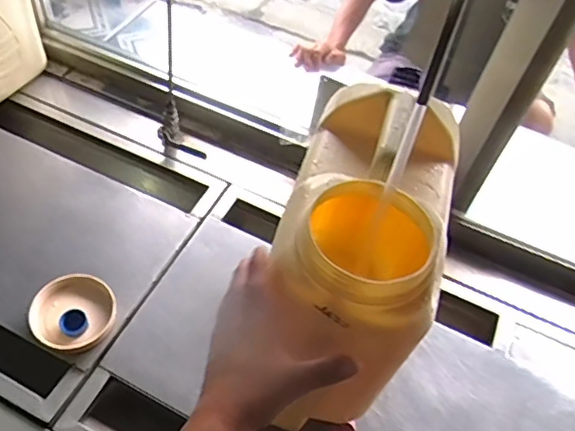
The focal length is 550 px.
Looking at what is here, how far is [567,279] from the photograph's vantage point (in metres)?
1.044

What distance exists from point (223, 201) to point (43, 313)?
15.10 inches

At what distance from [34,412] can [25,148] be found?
1.802 ft

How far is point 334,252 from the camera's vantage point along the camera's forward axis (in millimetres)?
954

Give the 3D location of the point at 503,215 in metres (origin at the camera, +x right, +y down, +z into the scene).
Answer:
(0.569, 0.001, 1.491)

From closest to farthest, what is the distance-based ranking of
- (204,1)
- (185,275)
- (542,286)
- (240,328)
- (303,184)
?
1. (240,328)
2. (303,184)
3. (185,275)
4. (542,286)
5. (204,1)

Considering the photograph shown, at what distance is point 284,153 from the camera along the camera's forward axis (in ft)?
3.761

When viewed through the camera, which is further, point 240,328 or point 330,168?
point 330,168

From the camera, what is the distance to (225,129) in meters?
1.141

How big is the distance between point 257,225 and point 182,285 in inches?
7.69

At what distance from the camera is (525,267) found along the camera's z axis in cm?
105.5

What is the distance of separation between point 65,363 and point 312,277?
51.6 centimetres

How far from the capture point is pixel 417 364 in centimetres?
89.9

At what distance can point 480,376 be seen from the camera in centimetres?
91.0

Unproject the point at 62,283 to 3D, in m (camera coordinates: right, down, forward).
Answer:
(-0.366, 0.110, 0.867)

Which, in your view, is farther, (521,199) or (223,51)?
(223,51)

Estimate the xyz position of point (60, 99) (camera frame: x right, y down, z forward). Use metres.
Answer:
(-0.536, -0.274, 1.258)

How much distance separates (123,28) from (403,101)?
1022 mm

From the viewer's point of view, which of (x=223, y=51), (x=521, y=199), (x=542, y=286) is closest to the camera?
(x=542, y=286)

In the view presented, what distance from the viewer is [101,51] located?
125.8 cm

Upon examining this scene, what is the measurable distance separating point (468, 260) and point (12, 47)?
3.306 feet

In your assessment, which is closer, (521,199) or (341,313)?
(341,313)

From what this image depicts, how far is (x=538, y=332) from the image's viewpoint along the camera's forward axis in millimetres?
987
